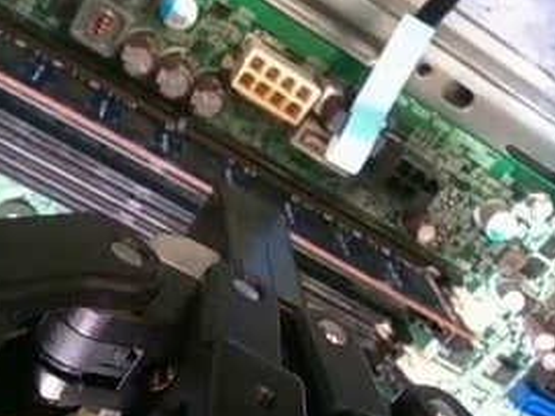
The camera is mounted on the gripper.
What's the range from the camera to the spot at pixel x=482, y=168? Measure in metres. Approx. 0.210 metres
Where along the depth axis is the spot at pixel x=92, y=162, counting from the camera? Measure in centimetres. Approx. 19.3 centimetres
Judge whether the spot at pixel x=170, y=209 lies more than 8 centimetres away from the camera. Yep
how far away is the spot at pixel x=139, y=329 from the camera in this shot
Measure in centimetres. Approx. 10.8 centimetres
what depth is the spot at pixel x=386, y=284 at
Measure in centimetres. Approx. 18.4 centimetres
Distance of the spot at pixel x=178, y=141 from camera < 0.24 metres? Yep
